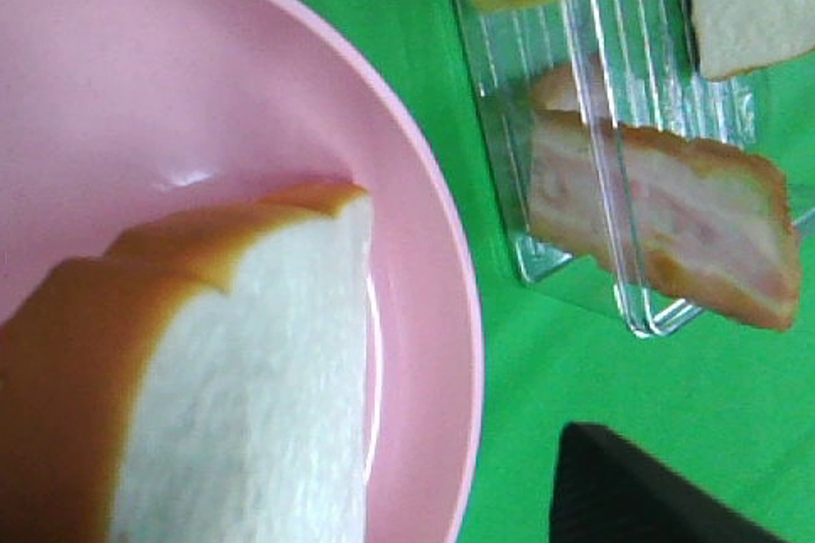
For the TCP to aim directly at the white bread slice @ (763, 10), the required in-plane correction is 15.5 centimetres right and 5.4 centimetres up.
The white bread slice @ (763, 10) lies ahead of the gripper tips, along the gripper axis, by 17.8 centimetres.
